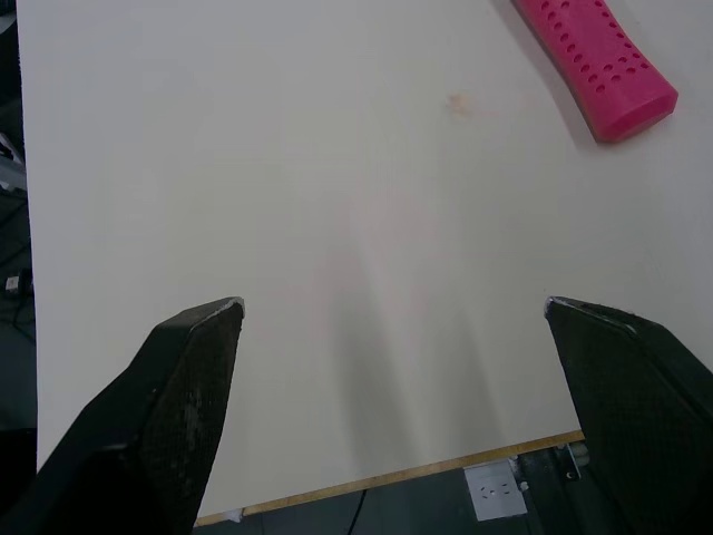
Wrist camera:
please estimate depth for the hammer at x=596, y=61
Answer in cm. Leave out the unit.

15.0

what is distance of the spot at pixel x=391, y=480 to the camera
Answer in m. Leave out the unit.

0.150

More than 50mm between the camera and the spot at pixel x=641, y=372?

Yes.

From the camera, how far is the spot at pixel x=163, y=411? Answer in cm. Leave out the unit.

6.1

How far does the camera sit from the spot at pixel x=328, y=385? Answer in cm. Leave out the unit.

16.2

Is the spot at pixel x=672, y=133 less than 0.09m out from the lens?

No.

